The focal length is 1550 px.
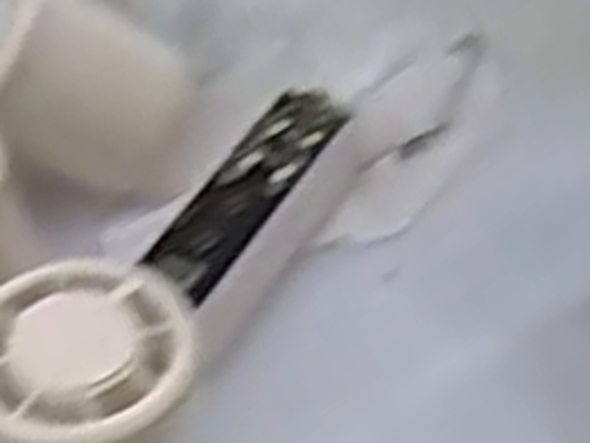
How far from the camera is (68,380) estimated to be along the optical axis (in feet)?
1.21

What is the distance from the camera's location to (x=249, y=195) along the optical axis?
0.44 m

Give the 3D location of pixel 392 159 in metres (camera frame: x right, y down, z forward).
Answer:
(0.030, -0.019, 0.481)

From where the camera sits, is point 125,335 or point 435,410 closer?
point 125,335

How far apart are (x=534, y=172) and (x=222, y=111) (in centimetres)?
10.4

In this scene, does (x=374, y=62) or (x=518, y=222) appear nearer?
(x=518, y=222)

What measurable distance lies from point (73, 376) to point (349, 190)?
0.436ft

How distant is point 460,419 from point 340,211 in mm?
79

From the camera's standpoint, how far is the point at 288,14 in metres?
0.52

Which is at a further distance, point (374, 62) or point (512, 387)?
point (374, 62)

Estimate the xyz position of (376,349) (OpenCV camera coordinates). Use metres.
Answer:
(0.023, 0.036, 0.441)

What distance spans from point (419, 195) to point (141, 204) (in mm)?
85

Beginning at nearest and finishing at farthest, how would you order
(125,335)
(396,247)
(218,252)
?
(125,335)
(218,252)
(396,247)

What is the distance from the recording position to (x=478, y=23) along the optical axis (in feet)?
1.67

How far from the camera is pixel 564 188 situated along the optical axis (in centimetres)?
45.9

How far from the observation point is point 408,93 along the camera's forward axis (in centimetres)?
49.0

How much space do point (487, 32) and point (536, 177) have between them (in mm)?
63

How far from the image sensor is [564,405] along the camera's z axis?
1.390ft

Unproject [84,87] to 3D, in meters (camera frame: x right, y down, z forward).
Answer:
(-0.060, -0.038, 0.450)

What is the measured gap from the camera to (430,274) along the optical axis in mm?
452

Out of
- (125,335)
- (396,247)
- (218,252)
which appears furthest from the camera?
(396,247)

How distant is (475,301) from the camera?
17.44 inches

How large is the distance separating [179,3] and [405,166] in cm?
10.2
